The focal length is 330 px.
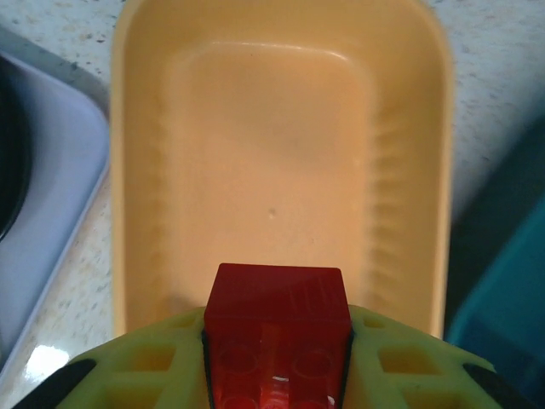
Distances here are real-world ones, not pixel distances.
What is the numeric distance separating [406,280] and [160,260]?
5.89 inches

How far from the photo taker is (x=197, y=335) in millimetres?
69

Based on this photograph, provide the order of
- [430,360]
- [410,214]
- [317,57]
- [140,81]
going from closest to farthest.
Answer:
[430,360]
[140,81]
[410,214]
[317,57]

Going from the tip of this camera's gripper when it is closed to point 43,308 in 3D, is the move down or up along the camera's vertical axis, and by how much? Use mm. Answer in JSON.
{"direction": "down", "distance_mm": 30}

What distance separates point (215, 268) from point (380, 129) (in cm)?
14.2

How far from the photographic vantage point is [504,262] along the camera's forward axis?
181 millimetres

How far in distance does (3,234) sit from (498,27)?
35.0 centimetres

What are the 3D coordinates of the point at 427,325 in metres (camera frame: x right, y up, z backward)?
(0.084, -0.065, -0.178)

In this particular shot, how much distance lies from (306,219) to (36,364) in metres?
0.19

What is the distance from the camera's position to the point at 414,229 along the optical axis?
191 mm

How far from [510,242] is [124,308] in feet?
0.67

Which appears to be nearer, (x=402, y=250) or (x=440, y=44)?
(x=440, y=44)

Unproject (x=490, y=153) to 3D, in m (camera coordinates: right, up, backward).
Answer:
(0.164, 0.038, -0.247)

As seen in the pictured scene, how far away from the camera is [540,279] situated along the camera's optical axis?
26.0 centimetres

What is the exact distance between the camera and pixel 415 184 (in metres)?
0.19

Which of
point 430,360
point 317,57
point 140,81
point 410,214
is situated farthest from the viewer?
point 317,57

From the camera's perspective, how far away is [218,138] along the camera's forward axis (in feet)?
0.69

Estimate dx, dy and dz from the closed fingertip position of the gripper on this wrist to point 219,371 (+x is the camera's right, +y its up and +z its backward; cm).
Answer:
(-1.1, 0.4, 3.5)

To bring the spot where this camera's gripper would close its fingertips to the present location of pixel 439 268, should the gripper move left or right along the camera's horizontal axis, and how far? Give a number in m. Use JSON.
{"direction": "right", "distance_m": 0.087}

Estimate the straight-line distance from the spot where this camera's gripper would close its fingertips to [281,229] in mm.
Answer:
130

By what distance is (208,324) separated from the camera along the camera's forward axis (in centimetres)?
6.7

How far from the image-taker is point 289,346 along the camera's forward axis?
6.8 centimetres

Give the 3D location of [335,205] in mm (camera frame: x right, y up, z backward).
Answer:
(43, -1, -225)

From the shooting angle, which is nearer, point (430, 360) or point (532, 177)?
point (430, 360)

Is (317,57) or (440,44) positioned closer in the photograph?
(440,44)

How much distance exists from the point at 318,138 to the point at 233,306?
16.8 cm

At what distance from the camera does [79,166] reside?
198mm
